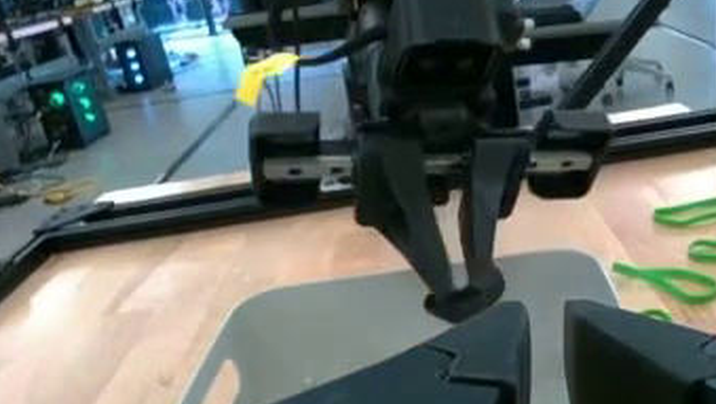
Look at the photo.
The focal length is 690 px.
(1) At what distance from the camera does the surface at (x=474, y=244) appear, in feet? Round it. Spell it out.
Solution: One foot
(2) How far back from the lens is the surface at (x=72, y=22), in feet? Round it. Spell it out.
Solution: Fifteen feet
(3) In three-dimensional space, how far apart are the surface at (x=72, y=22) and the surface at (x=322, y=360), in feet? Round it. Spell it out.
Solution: Fifteen feet
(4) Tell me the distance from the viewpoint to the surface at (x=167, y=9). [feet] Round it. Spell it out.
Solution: Sixteen feet
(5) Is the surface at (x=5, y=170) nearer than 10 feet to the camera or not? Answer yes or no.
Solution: No
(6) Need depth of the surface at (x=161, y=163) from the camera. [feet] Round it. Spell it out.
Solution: Twelve feet
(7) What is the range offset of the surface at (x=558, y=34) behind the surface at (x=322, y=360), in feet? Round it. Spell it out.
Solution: Two feet
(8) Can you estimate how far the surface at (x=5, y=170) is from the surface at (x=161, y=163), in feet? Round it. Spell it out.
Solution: Four feet
